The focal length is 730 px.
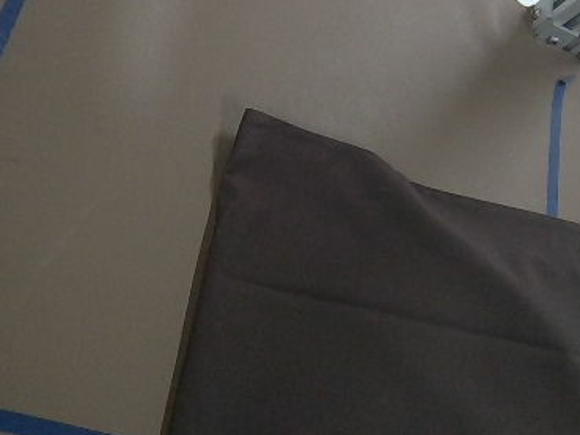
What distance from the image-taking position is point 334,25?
0.52m

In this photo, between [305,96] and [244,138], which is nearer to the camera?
[244,138]

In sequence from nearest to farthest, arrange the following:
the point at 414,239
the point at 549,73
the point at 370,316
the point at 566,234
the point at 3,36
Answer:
the point at 3,36, the point at 370,316, the point at 414,239, the point at 566,234, the point at 549,73

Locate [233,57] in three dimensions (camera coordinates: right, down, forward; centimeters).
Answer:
(-3.7, -10.6, 47.9)

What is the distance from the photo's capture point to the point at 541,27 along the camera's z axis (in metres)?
0.58

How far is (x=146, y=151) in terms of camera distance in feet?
1.43

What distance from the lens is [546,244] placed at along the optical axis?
536mm

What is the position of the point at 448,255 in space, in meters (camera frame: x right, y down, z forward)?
(0.108, 0.026, 0.500)

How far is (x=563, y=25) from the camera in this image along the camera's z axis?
1.895 ft

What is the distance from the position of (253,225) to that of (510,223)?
0.20 m

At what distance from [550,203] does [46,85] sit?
1.207 feet

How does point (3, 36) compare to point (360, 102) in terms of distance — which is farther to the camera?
point (360, 102)

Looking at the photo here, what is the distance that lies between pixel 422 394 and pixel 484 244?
0.12 m

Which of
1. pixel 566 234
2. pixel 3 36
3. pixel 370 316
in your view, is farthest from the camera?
pixel 566 234

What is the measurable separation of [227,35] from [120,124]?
10.1 cm

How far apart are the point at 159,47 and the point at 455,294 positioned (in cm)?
25.2

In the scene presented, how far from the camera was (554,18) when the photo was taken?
1.872ft

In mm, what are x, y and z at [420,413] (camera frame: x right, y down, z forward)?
(80, 120, 455)

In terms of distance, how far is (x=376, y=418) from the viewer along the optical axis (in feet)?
1.45

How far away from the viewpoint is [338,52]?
51.5cm

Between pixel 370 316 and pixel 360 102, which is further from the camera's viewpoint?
pixel 360 102

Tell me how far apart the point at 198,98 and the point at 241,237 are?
0.09 metres

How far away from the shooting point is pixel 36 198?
40.3 cm
